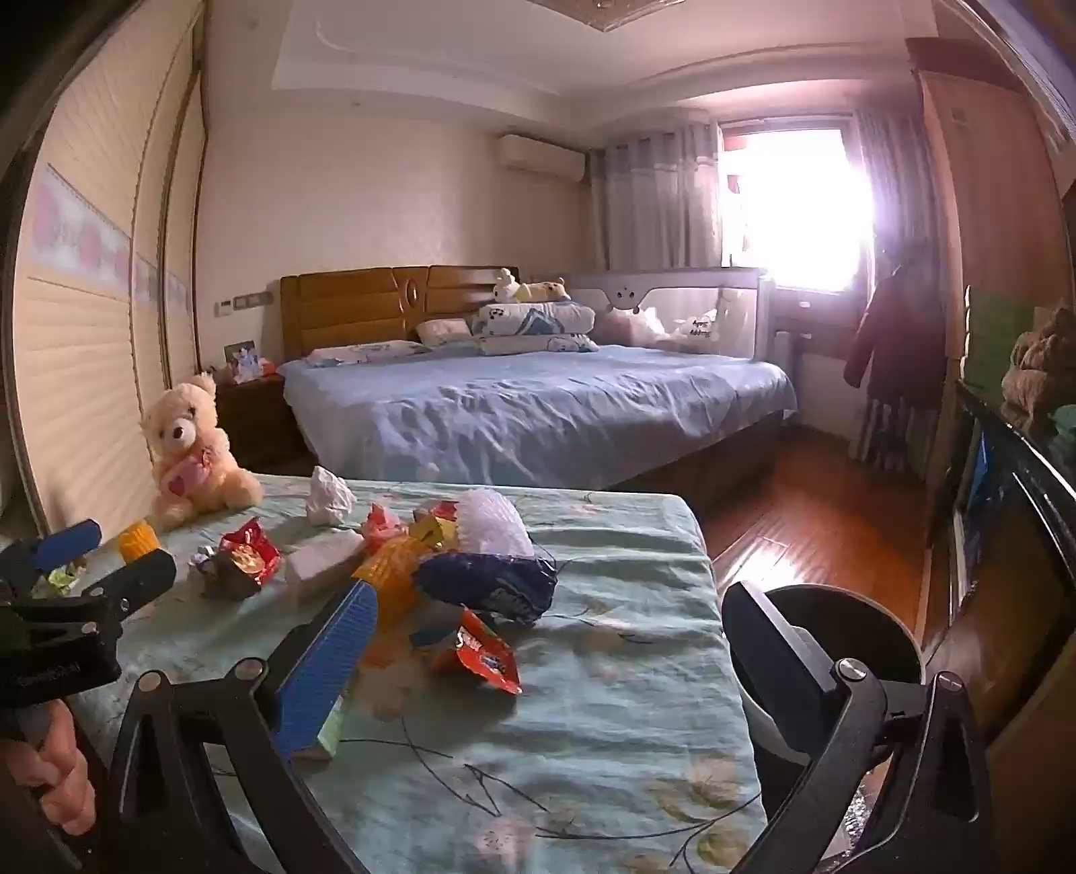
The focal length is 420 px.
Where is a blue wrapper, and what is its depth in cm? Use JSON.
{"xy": [513, 587], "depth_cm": 29.0}
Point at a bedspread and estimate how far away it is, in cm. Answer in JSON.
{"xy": [618, 763], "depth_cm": 18.9}
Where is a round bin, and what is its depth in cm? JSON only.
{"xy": [849, 626], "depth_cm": 31.4}
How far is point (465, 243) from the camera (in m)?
2.654
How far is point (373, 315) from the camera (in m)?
2.311
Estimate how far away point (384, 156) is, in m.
2.080
